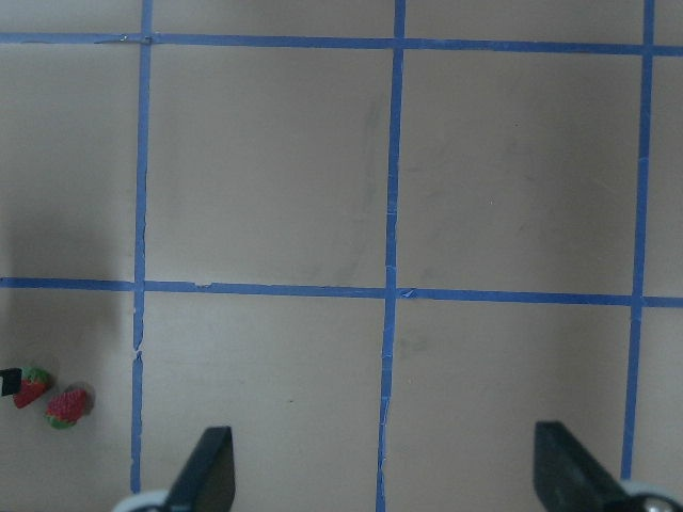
Should the hand be moved left or right to match up with the small red strawberry near (x=36, y=381)? Reply in plain English. Pretty sure it's left.
how much further forward from the jaw tips to the small red strawberry near (x=36, y=381)
I need it in mm. Reply in plain English. It's 297 mm.
